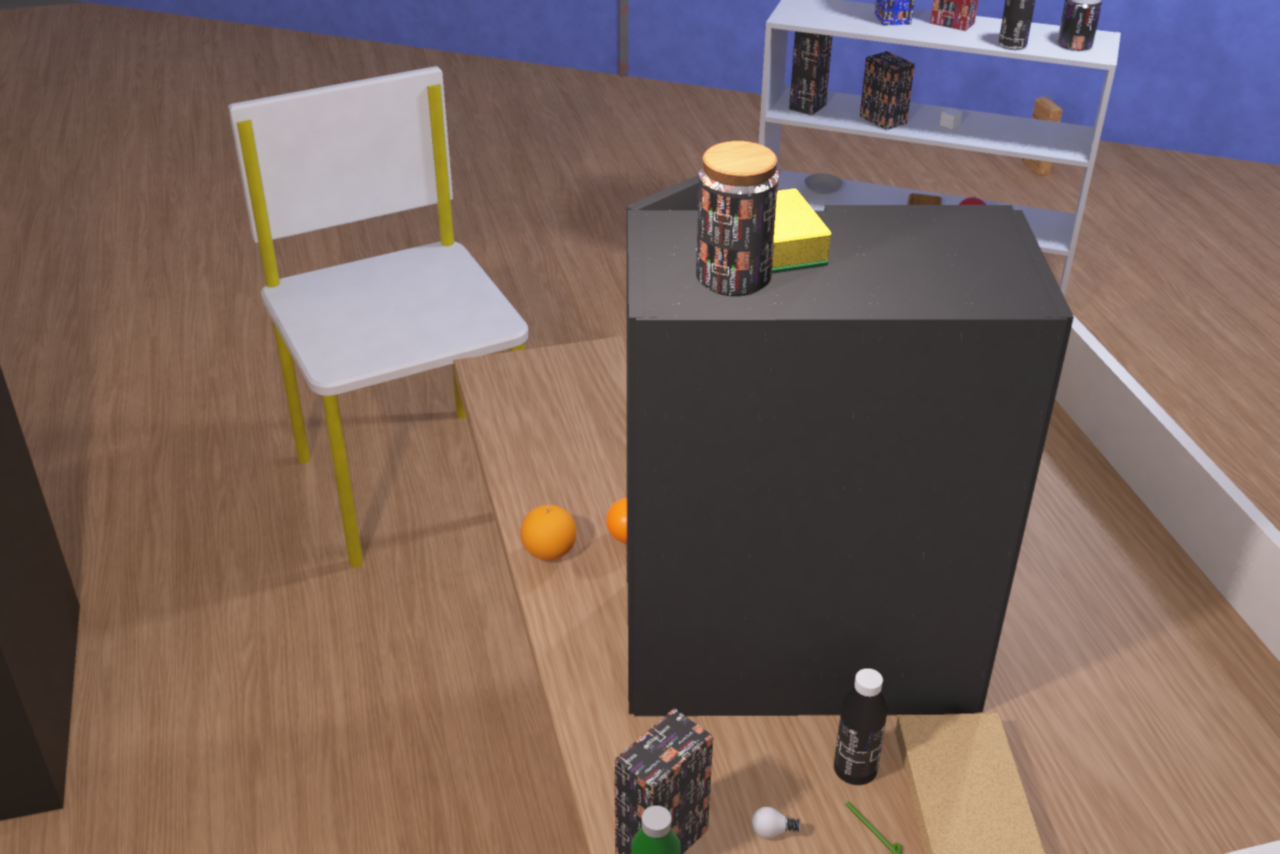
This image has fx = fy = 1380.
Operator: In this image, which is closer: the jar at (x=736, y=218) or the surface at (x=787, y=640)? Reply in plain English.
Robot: The jar at (x=736, y=218).
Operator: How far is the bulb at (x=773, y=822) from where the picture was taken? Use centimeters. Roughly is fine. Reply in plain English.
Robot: Roughly 157 cm.
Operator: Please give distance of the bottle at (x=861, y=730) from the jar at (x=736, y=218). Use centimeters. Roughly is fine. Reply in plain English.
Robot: Estimated: 62 cm.
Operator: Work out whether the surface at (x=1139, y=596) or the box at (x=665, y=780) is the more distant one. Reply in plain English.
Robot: It's the surface at (x=1139, y=596).
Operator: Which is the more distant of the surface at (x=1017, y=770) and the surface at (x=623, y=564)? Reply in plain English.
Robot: The surface at (x=623, y=564) is the more distant one.
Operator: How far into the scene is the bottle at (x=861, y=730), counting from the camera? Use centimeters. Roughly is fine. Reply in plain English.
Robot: Its depth is about 160 cm.
